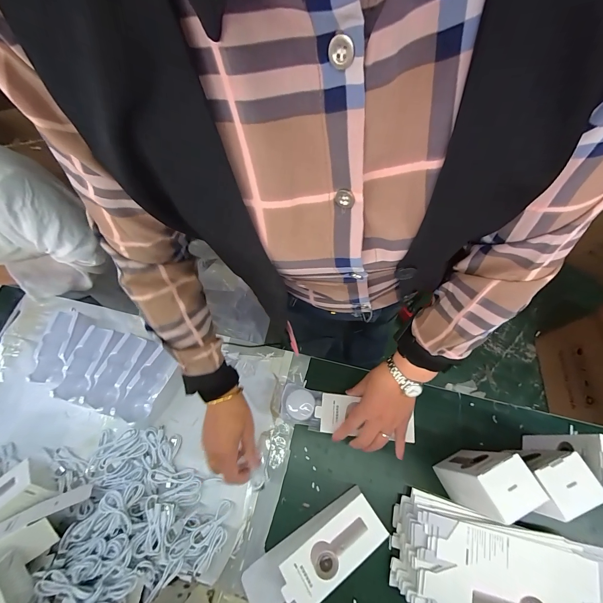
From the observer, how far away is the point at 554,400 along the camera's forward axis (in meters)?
1.187

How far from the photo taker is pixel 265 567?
1.556 ft

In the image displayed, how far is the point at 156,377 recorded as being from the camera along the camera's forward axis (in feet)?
1.968

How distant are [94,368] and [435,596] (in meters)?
0.697

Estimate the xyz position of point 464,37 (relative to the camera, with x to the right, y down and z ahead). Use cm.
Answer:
(7.1, -11.5, 12.6)

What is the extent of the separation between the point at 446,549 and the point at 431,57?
0.590 metres

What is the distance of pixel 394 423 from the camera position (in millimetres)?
451

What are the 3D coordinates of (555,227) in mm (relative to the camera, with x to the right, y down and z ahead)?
(212, -62, 241)

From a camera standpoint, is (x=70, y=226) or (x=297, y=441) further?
(x=70, y=226)

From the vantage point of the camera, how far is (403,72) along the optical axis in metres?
0.139

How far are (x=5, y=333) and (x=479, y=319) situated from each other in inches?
38.98

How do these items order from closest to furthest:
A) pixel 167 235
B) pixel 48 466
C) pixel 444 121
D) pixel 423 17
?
1. pixel 423 17
2. pixel 444 121
3. pixel 167 235
4. pixel 48 466

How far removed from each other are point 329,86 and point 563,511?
0.529m

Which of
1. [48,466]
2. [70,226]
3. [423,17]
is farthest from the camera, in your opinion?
[70,226]

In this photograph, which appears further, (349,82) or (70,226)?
(70,226)

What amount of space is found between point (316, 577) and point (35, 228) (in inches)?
32.41

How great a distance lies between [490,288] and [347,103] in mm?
256

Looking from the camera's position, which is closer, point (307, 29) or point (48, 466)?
point (307, 29)

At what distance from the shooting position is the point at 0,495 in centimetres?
48.2

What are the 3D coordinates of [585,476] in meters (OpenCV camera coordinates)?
(0.367, 0.226, 0.374)

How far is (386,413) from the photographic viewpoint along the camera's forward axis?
44.4cm

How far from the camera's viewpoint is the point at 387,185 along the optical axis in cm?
17.7

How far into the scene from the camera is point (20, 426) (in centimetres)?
60.2
